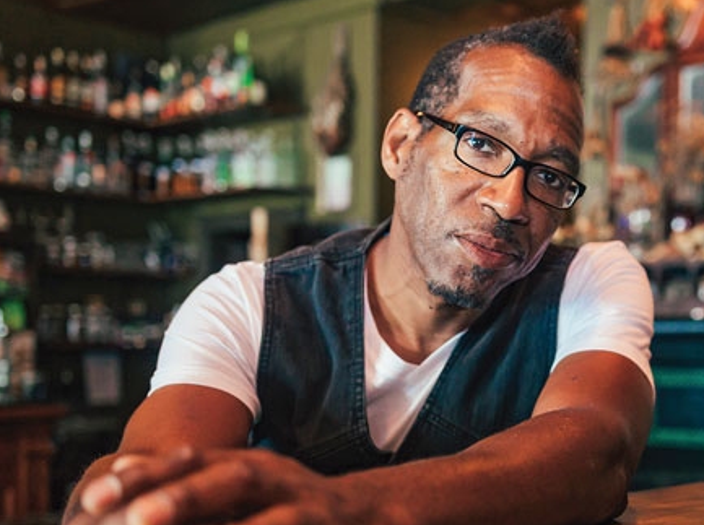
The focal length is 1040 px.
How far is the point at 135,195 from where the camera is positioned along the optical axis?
23.3ft

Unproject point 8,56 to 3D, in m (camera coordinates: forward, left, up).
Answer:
(6.81, 2.14, 1.29)

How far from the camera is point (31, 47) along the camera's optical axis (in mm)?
6935

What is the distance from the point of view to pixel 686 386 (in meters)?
4.20

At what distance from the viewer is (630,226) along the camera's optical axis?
480 centimetres

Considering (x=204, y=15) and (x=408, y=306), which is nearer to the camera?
(x=408, y=306)

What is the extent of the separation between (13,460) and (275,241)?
3.09 meters

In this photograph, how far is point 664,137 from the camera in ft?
16.2

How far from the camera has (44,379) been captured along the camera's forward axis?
21.7ft

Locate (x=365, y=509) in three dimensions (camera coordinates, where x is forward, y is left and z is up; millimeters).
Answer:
(729, -9, -175)

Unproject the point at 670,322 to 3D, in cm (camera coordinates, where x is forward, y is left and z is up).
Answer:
(423, -132, -25)

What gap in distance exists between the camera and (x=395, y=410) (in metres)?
1.50

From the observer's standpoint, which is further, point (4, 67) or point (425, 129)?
point (4, 67)

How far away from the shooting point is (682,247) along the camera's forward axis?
4.46 metres

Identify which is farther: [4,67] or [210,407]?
[4,67]

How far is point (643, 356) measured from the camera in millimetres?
1341

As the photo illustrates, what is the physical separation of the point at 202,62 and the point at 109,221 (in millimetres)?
1250

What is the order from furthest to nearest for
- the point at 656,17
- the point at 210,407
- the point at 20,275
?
the point at 20,275, the point at 656,17, the point at 210,407

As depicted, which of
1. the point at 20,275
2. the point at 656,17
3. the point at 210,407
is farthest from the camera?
the point at 20,275

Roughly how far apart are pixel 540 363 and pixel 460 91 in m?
0.41

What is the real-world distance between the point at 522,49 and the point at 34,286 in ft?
17.9

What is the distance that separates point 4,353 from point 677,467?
2.77 m

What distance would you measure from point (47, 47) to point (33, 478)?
12.9 feet
